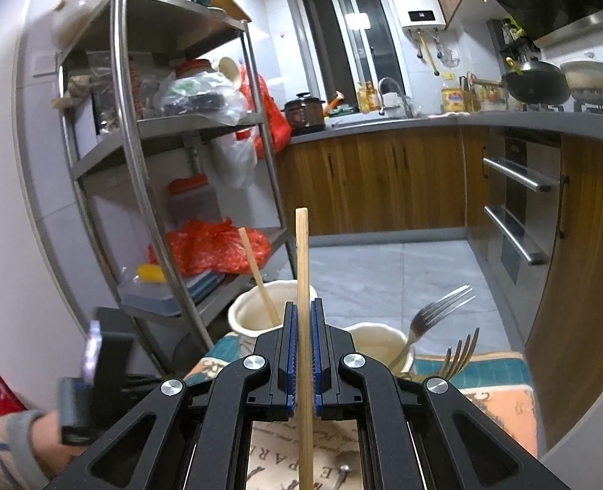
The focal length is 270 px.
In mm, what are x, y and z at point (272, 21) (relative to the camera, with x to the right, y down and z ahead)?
(-246, -1812, 1599)

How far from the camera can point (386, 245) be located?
1.708m

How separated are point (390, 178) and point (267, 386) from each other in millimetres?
1612

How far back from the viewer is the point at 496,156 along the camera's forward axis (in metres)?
0.794

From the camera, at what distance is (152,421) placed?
0.053 m

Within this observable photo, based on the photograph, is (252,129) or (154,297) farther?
(252,129)

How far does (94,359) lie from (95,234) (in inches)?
26.28

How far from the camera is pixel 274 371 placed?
78 mm

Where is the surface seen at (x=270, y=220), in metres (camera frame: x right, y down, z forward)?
(-0.191, -0.150, 1.642)

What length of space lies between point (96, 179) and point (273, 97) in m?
1.463

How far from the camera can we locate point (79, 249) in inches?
22.13

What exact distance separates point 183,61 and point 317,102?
1.022 meters

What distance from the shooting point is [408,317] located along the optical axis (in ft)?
3.475

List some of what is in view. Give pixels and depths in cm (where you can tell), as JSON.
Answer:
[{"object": "chopstick", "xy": [303, 261]}, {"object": "tall jar", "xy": [257, 309], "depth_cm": 26.0}, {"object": "metal shelf rack", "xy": [135, 160], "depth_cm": 41.1}, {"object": "oven", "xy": [522, 209], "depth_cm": 62.8}, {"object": "fork jar", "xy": [374, 340], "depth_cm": 22.4}]

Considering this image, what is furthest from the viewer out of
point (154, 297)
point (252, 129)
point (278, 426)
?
point (252, 129)

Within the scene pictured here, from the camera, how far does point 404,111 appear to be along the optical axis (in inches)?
65.97

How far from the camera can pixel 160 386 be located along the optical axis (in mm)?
63

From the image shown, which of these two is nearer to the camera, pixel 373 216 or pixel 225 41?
pixel 225 41
